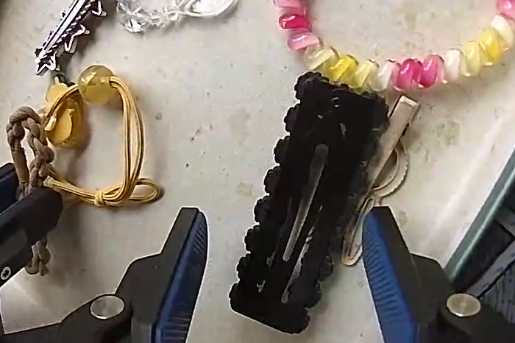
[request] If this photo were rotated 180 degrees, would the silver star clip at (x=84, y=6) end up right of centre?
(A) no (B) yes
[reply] (B) yes
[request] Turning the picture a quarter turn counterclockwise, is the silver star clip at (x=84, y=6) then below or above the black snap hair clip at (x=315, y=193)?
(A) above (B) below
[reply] (B) below
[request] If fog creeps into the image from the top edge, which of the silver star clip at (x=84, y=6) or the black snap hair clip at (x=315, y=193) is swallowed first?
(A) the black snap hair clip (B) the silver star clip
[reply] (B) the silver star clip
